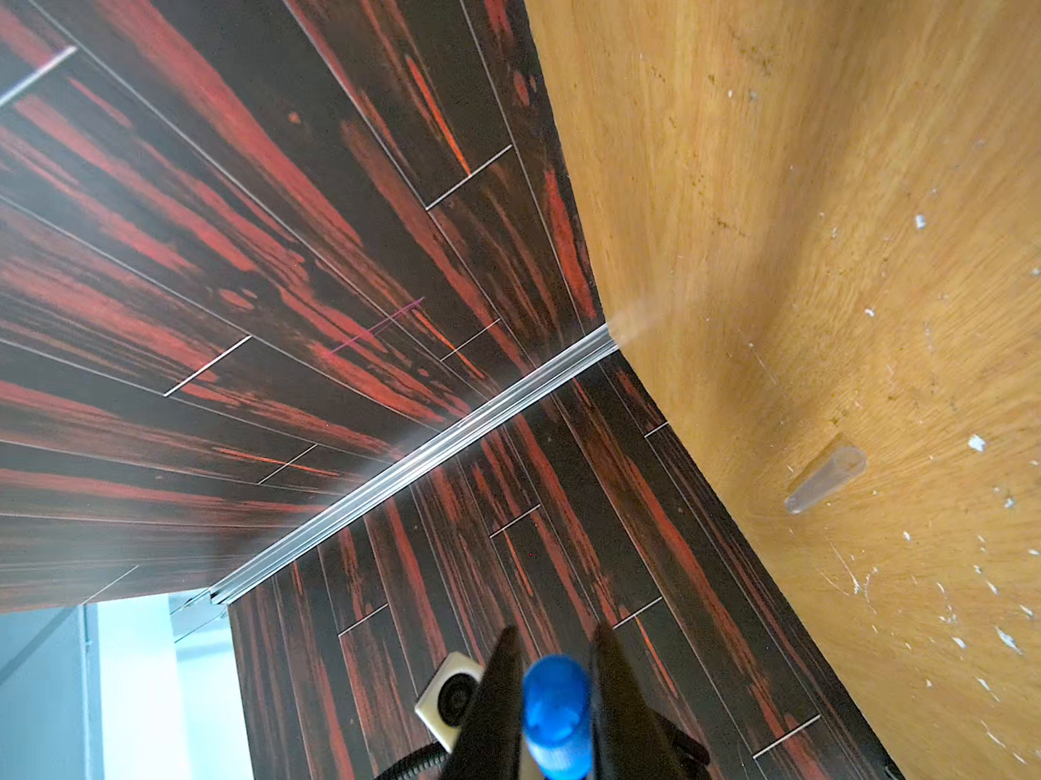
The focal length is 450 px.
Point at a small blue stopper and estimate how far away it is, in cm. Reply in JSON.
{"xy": [554, 679], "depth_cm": 7.7}
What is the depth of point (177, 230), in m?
0.358
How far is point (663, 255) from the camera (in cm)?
34.7
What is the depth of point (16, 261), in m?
0.321
